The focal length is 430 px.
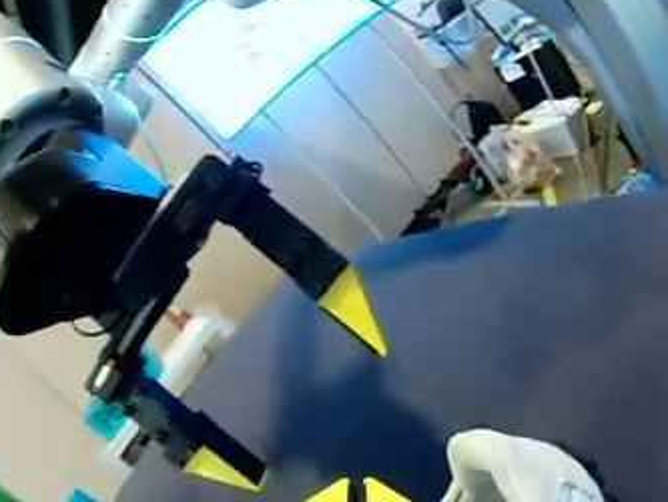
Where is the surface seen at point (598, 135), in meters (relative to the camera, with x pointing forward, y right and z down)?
(2.025, 1.477, -0.720)

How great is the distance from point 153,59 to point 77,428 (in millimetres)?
1970

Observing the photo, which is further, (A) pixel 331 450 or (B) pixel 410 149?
(B) pixel 410 149

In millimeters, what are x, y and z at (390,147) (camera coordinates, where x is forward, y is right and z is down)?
(2603, 343, -656)

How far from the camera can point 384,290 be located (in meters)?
0.589

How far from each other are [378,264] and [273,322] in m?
0.282

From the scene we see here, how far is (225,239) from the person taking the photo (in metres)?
2.131

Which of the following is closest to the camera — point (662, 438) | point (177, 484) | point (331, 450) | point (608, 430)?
point (662, 438)

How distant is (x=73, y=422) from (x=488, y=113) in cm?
310.4

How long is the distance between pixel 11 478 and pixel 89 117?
271.1cm

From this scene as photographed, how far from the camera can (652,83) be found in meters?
0.458

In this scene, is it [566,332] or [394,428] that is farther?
[394,428]

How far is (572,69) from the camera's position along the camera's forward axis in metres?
2.240

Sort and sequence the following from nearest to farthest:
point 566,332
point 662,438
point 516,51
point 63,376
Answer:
point 662,438, point 566,332, point 63,376, point 516,51

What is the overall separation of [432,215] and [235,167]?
2581 mm

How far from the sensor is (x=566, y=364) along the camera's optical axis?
27.0 centimetres

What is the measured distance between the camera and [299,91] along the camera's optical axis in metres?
2.343

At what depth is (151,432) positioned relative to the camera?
0.593 feet

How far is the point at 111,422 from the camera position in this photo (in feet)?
4.807

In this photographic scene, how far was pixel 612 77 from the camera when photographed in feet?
1.819

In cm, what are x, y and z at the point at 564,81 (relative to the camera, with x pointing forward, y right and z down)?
(216.2, 135.5, -108.7)

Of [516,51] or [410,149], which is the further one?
[410,149]

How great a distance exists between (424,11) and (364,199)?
4.735 feet
